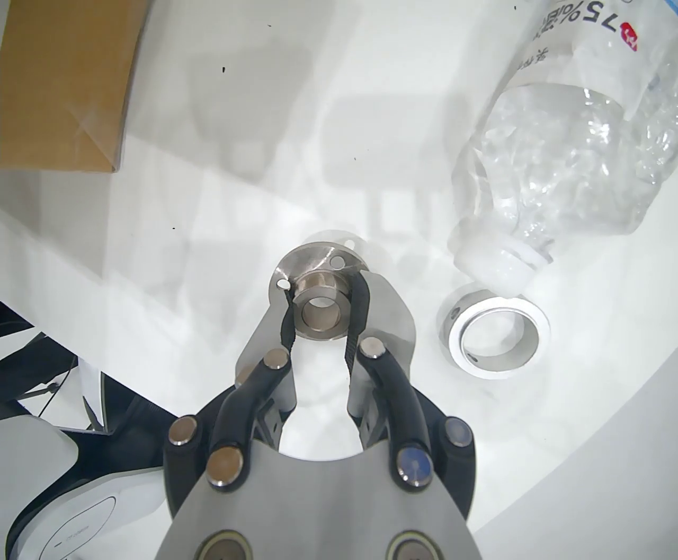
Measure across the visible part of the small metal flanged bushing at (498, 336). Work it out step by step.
Actual span: about 5.0 cm
Opposite edges: (445, 326), (547, 346)
Span in pixels = sqrt((547 - 445)^2 + (346 - 326)^2) = 104 px
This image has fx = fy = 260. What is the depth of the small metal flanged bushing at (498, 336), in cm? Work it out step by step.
Distance from the camera = focal length * actual span / span in pixels = 260 * 5.0 / 104 = 12.5 cm
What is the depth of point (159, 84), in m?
0.145
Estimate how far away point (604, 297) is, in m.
0.123
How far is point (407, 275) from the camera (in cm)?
14.5
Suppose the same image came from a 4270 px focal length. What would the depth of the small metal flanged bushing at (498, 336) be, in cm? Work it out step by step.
Distance from the camera = focal length * actual span / span in pixels = 4270 * 5.0 / 104 = 205.3 cm
